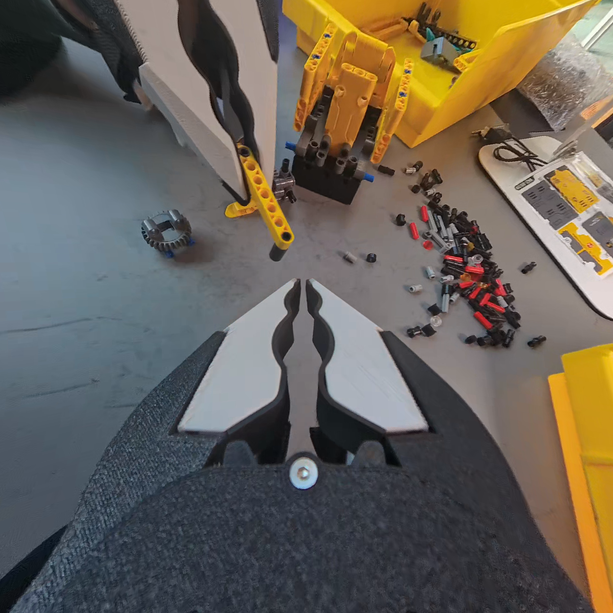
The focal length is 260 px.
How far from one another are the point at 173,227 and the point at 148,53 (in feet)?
0.273

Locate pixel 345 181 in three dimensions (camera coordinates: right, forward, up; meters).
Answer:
(0.032, 0.206, 0.100)

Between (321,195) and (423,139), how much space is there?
0.143 meters

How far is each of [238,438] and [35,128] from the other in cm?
27.5

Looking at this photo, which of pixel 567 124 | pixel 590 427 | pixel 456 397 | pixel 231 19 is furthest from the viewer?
pixel 567 124

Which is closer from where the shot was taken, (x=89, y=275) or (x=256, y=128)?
(x=256, y=128)

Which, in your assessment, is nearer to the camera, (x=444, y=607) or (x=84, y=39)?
(x=444, y=607)

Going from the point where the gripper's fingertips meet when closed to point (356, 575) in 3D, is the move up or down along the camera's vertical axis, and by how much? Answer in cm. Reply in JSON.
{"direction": "down", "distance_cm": 5.6}

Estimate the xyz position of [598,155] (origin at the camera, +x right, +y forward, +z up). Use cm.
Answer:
(40.6, 35.8, 21.0)

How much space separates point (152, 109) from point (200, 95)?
15.3cm

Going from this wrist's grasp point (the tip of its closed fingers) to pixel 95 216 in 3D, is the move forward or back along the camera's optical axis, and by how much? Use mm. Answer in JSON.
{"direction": "forward", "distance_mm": 22}

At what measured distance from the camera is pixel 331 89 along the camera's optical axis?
231mm

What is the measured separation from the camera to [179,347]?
0.512ft

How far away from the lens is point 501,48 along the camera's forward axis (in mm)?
204

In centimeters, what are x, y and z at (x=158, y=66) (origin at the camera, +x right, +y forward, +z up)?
(-6.2, 10.8, 10.1)

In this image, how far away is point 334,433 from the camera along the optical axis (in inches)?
2.93

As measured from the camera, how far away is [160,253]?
175mm

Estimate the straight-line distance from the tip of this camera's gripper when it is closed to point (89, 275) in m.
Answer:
0.135

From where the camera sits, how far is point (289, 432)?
151 mm

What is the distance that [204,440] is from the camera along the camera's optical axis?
0.200 feet

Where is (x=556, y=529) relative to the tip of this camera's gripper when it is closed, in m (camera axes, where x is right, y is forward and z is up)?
(0.158, 0.010, -0.155)

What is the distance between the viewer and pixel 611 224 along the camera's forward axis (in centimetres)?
27.5

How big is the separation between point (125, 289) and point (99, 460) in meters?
0.094

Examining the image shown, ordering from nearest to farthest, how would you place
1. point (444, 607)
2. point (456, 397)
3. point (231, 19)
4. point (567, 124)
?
point (444, 607) < point (456, 397) < point (231, 19) < point (567, 124)

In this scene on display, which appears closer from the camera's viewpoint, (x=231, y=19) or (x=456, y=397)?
(x=456, y=397)

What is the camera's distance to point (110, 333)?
151 mm

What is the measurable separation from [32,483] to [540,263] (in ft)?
1.309
